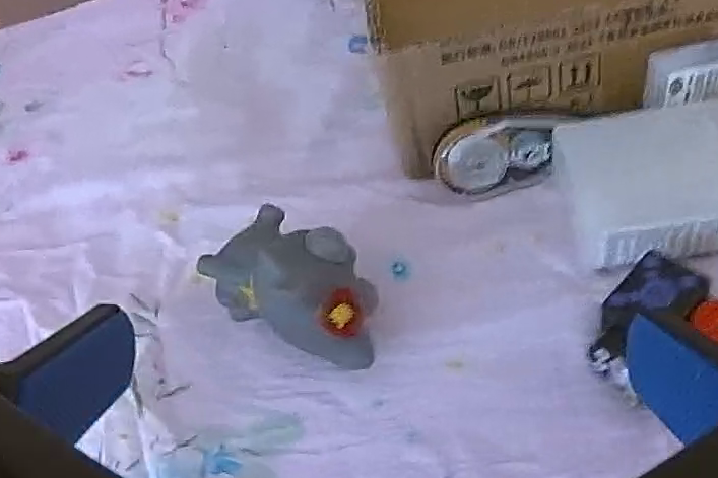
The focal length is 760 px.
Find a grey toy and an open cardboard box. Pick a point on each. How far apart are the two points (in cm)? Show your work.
Grey toy: pixel (296, 290), depth ≈ 25.9 cm
Open cardboard box: pixel (605, 21), depth ≈ 31.5 cm
Difference across the image ≈ 16.3 cm
Depth difference = 31.5 - 25.9 = 5.6 cm
Total distance = sqrt(difference across the image^2 + depth difference^2) = sqrt(16.3^2 + 5.6^2) = 17.2 cm
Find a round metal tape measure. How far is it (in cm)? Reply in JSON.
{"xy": [488, 158], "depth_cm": 33.4}
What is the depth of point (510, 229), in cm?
32.8
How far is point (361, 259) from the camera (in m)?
0.329
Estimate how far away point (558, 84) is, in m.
0.333
